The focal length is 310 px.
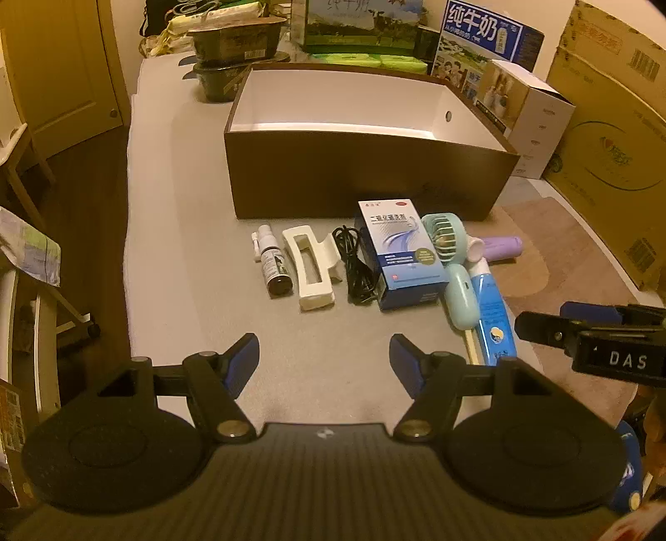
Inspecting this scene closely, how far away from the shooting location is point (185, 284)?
11.98 inches

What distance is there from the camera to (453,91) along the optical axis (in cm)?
43.6

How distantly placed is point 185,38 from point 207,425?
1243 millimetres

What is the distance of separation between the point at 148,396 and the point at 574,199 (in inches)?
27.06

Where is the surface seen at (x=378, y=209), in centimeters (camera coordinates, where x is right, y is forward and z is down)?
(5.9, 33.5, -6.1)

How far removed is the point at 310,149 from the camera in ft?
0.962

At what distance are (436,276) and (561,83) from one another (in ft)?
1.653

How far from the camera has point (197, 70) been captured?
1.666 ft

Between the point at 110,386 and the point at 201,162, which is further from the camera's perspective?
the point at 201,162

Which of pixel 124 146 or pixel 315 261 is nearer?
pixel 315 261

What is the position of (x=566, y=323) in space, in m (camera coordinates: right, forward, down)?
(0.139, 0.136, 0.034)

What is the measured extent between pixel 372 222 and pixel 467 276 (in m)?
0.115

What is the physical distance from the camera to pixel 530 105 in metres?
0.370

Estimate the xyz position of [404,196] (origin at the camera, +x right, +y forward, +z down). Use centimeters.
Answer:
(9.4, 35.4, -8.1)

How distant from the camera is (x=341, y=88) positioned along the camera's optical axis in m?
0.462

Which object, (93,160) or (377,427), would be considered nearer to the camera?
(377,427)

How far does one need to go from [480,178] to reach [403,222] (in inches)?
4.78

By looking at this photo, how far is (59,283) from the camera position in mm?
518

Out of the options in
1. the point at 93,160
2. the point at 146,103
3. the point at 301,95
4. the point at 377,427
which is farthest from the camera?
the point at 93,160

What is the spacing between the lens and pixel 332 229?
14.38 inches

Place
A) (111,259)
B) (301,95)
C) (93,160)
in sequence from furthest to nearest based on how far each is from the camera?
(93,160) → (111,259) → (301,95)

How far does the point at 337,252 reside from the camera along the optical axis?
0.302 meters

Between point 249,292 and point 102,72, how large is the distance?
1755mm
